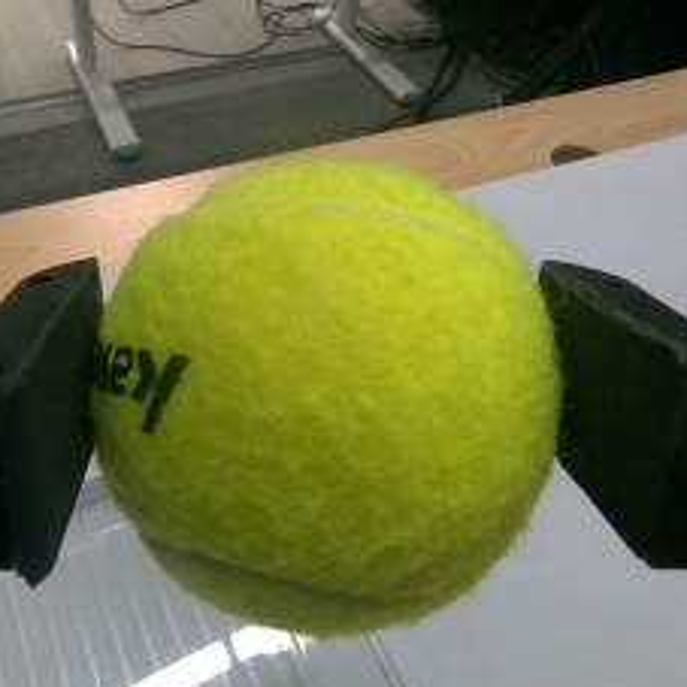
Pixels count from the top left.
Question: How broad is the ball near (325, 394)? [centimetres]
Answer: 6.5 centimetres.

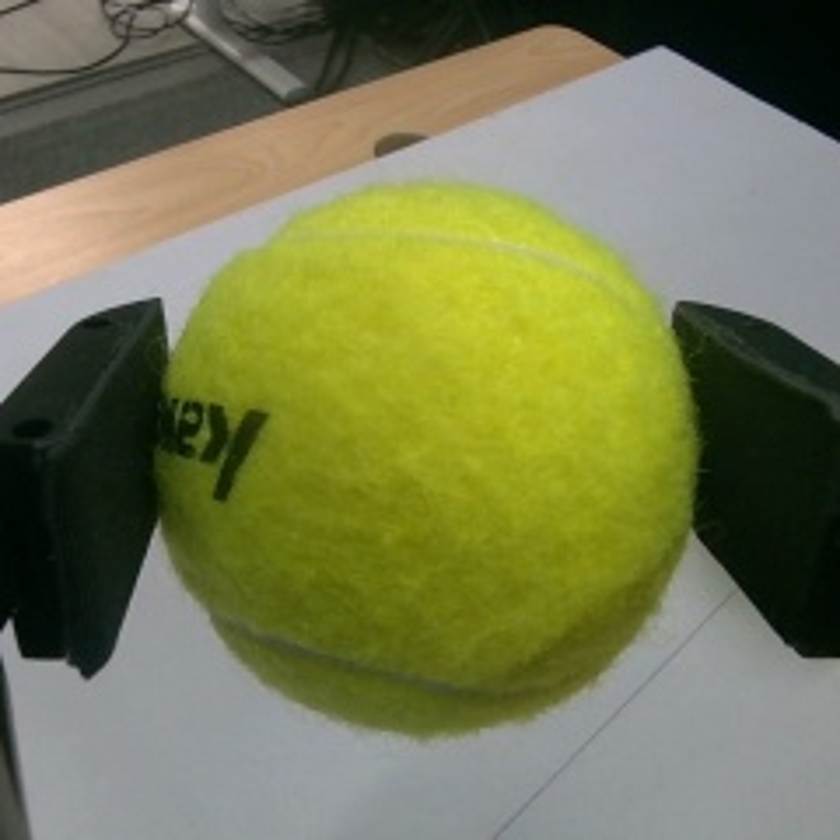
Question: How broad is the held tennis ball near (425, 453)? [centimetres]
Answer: 6.6 centimetres.

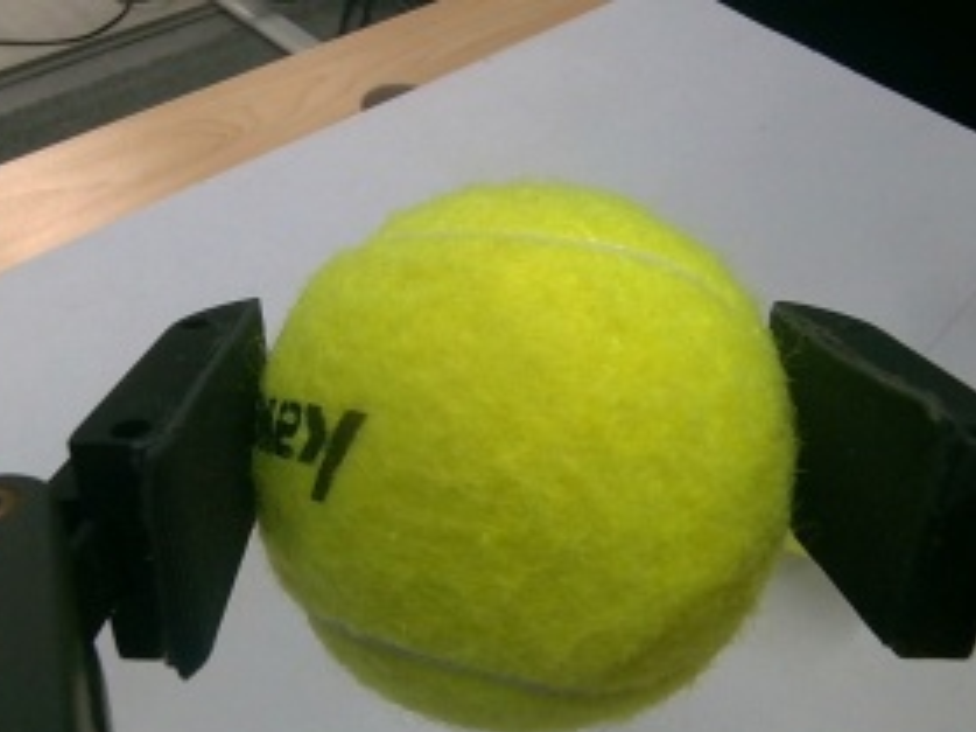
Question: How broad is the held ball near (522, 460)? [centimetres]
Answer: 6.4 centimetres.

